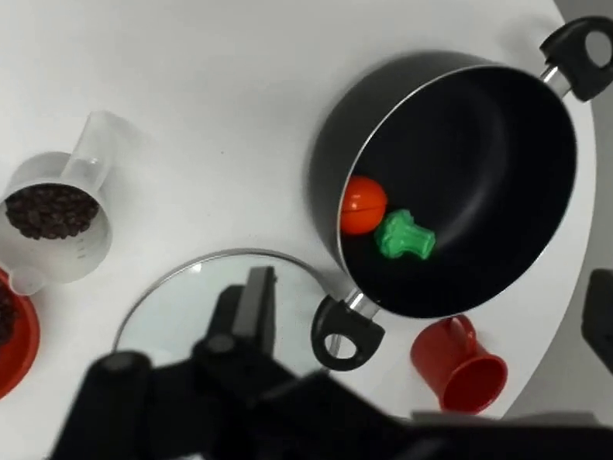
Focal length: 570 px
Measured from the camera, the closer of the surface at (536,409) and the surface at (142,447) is the surface at (142,447).
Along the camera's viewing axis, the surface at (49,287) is 519 mm out.
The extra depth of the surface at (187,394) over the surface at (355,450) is 28 mm.
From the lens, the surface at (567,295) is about 793 mm away.
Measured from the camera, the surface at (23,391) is 556 mm away.
